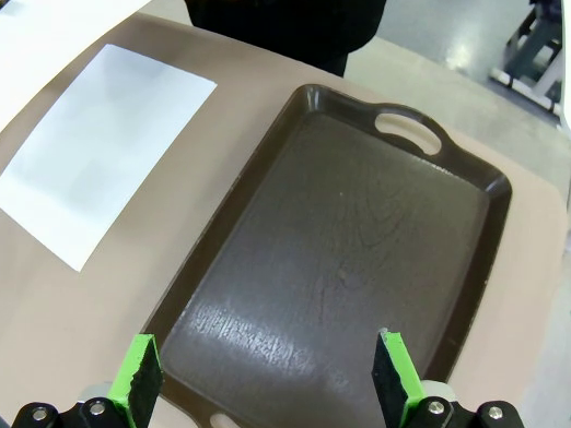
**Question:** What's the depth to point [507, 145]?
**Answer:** 61.7 inches

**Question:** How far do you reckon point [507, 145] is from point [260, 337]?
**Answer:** 64.0 inches

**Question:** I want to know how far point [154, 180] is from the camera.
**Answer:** 17.8 inches

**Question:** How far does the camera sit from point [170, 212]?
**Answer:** 17.2 inches

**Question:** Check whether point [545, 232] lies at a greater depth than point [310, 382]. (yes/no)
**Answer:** yes

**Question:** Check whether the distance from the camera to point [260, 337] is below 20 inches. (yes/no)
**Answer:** yes

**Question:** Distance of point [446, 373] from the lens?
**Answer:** 13.5 inches

